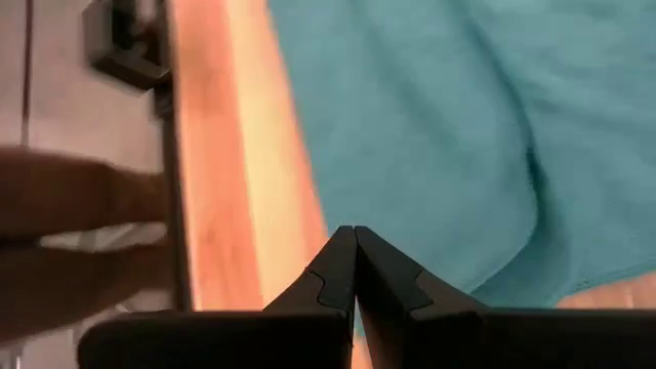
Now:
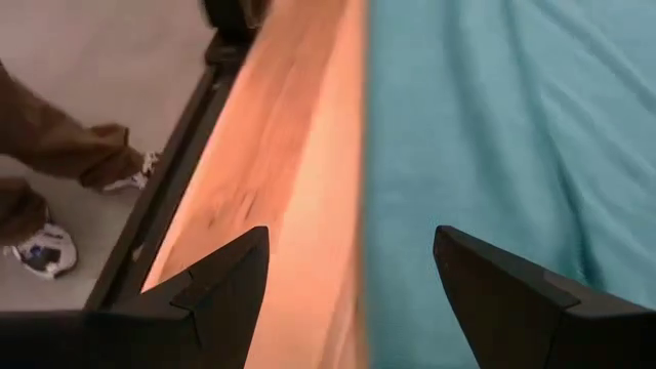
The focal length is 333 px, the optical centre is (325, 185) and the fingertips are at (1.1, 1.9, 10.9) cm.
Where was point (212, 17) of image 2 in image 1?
[140, 87]
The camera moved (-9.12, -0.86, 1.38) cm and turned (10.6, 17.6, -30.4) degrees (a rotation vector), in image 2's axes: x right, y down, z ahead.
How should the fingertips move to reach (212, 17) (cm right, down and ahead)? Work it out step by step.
Match in image 1: (140, 87)
Lens distortion: small
With the camera's turn undone = (140, 87) rotated by (-10.6, -17.6, 30.4) degrees = (78, 16)
Disparity in x = 78 − 212 = -134 px
Pixels from centre = 78 − 325 = -247 px
Depth = (focal length × move right − pixels from centre × move ahead) / disparity = (333 × (-9.12) − (-247) × 1.38) / (-134) = (-3036.96 − (-340.86)) / (-134) = -2696.1 / (-134) = 20.1 cm
Right of the camera ≈ -6.9 cm
Down from the camera ≈ -10.3 cm
From the fingertips = (right, down, depth) − fingertips = (-6.9, -10.3, 20.1) − (1.1, 1.9, 10.9) = (-8.0, -12.2, 9.2) cm
Would the fingertips close on that exact spot? no
